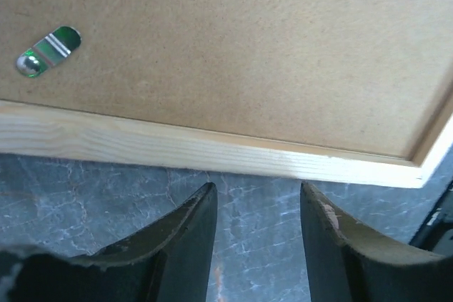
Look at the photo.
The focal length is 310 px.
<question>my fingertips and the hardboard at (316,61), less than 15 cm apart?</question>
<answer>Yes.</answer>
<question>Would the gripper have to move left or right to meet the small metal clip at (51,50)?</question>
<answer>Going by the photo, left.</answer>
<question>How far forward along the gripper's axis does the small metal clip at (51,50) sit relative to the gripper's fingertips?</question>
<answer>I'd say 0.3 in.</answer>
